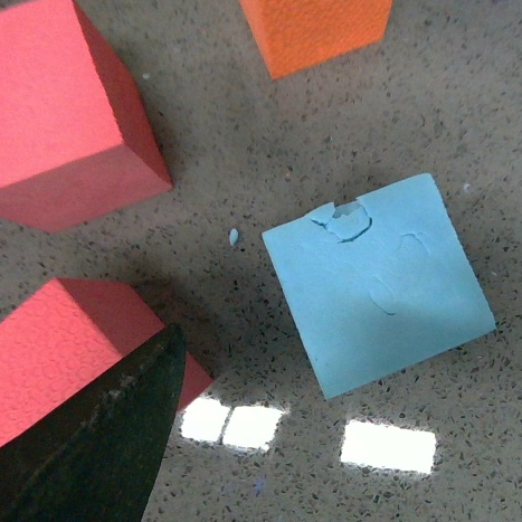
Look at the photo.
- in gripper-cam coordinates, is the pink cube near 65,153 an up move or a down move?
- up
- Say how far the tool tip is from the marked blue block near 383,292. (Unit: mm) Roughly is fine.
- around 44 mm
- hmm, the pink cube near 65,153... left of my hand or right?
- left
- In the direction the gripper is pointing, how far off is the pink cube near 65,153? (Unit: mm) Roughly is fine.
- around 63 mm
